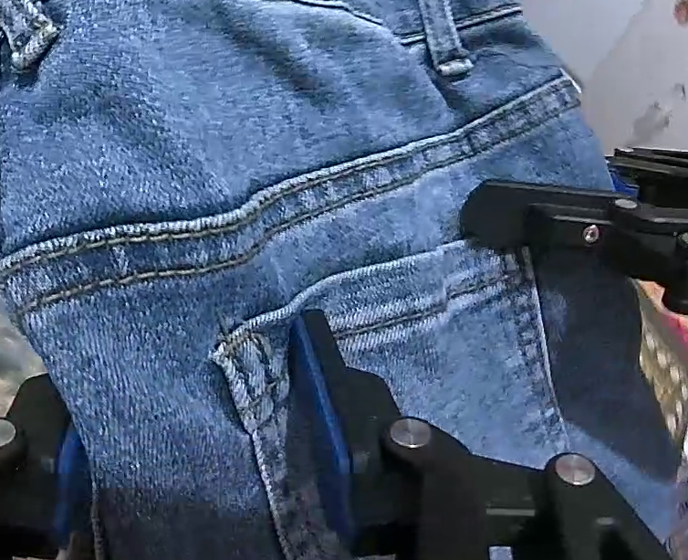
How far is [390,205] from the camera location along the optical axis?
0.151 meters

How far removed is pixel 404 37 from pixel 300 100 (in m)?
0.054

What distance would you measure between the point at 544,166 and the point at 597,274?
4.0cm

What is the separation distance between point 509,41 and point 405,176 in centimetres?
6.6

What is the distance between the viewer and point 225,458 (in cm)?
10.1

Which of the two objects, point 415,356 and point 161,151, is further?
point 415,356

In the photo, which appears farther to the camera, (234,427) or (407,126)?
(407,126)

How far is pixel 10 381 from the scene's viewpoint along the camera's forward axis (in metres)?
0.214

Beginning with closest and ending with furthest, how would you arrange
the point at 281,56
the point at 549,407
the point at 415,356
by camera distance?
the point at 281,56, the point at 415,356, the point at 549,407

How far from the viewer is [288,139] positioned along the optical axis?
127 mm

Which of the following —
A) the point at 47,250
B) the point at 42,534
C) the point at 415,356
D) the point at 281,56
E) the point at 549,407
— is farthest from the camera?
the point at 549,407

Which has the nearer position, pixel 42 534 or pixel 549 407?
pixel 42 534

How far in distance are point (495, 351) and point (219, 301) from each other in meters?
0.102

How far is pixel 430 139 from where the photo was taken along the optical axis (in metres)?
0.163

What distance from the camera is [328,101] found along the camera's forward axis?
0.138m

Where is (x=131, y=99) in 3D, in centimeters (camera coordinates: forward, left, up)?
(9.7, 3.9, 3.4)

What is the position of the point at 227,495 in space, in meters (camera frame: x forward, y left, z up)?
(0.101, 0.020, -0.042)

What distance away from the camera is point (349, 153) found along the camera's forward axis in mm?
141

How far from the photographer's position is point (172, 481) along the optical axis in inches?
3.68

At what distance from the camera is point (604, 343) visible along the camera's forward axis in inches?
7.22

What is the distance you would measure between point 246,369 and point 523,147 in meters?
0.121

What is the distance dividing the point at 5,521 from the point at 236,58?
0.104m

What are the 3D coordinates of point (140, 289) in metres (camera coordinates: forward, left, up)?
(0.096, 0.036, -0.002)
